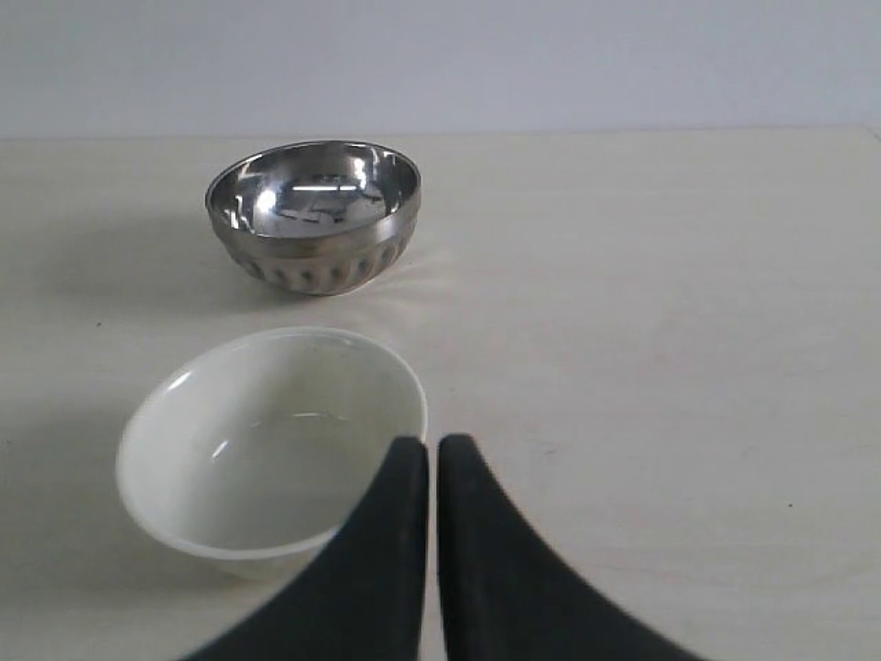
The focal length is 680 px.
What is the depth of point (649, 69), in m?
0.635
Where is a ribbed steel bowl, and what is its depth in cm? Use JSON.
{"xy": [314, 214], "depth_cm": 46.9}
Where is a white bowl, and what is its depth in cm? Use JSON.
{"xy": [273, 444], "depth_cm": 34.2}
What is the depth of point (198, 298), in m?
0.457
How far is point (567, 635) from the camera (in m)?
0.062
